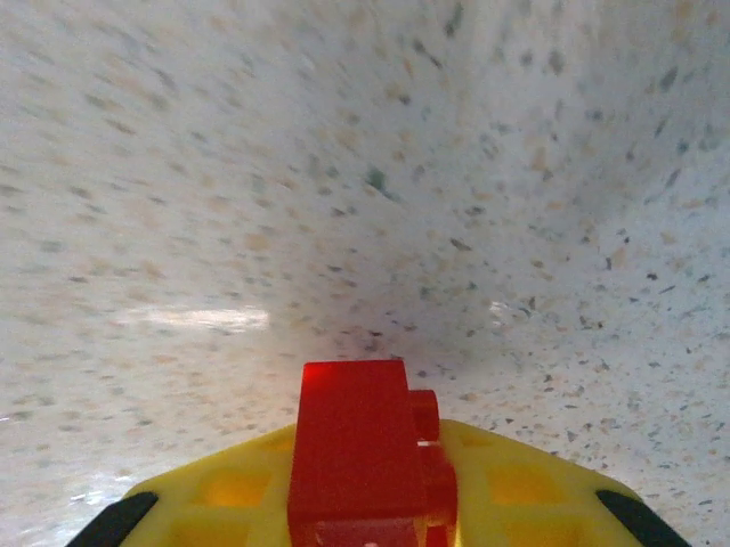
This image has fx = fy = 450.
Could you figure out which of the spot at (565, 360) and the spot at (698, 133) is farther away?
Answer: the spot at (565, 360)
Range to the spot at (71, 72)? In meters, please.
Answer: 0.074 m
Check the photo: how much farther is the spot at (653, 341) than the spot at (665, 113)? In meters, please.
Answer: 0.023 m
